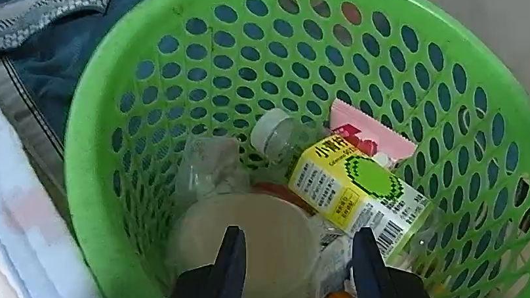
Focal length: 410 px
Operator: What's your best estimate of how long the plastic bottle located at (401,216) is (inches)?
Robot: 7 in
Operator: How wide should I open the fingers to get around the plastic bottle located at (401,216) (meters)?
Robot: 0.06 m
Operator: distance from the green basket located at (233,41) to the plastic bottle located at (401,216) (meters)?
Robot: 0.16 m
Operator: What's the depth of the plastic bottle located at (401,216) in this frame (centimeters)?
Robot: 27 cm
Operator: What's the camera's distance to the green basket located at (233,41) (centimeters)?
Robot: 27 cm
